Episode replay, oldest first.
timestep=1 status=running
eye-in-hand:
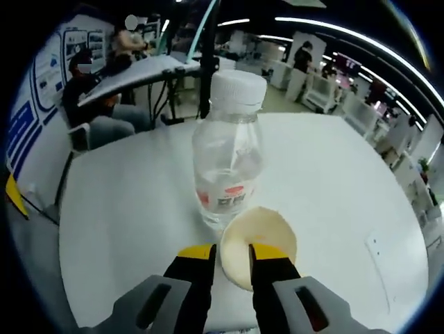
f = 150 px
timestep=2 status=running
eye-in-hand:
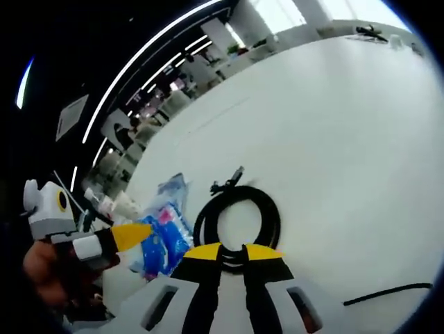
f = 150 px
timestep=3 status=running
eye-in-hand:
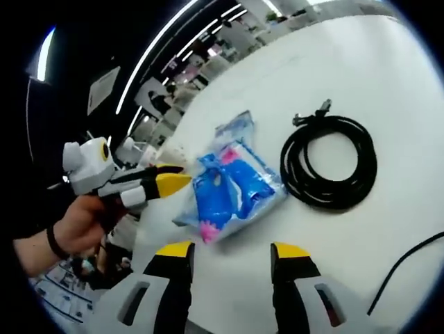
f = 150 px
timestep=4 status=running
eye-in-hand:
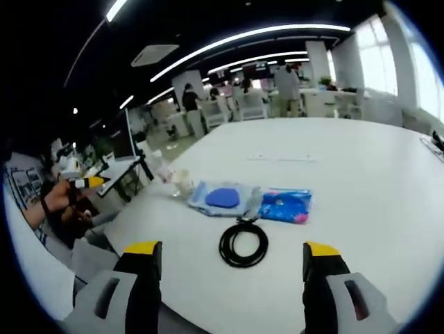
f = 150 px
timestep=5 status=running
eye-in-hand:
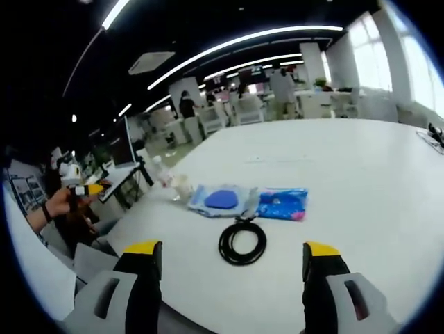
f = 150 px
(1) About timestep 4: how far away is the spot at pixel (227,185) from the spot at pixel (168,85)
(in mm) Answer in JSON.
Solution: {"estimate_mm": 5175}
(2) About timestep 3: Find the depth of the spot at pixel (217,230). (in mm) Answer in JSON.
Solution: {"estimate_mm": 156}
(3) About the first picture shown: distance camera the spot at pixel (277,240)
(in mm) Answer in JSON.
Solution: {"estimate_mm": 116}
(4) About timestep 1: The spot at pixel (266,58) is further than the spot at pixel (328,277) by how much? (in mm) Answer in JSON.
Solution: {"estimate_mm": 3010}
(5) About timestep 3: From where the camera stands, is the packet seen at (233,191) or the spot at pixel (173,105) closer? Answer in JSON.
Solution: {"estimate": "packet seen at (233,191)"}
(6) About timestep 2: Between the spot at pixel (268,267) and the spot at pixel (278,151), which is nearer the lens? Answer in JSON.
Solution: {"estimate": "spot at pixel (268,267)"}
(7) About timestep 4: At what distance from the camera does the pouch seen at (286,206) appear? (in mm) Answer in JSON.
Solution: {"estimate_mm": 346}
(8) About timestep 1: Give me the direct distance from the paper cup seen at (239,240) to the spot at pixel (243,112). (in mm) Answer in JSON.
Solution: {"estimate_mm": 96}
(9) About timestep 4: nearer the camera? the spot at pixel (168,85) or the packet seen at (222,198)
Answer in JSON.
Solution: {"estimate": "packet seen at (222,198)"}
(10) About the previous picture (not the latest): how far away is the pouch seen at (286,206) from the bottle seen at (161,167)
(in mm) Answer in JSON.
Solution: {"estimate_mm": 405}
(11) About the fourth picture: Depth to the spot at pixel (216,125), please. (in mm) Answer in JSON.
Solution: {"estimate_mm": 2929}
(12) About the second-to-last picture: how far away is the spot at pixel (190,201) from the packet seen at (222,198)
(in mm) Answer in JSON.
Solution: {"estimate_mm": 102}
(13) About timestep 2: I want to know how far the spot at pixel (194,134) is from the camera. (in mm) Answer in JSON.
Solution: {"estimate_mm": 457}
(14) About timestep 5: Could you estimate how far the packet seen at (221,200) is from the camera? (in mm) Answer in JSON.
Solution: {"estimate_mm": 441}
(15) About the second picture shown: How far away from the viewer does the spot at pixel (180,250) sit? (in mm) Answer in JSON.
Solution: {"estimate_mm": 175}
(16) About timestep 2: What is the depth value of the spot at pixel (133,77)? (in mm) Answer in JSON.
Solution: {"estimate_mm": 3166}
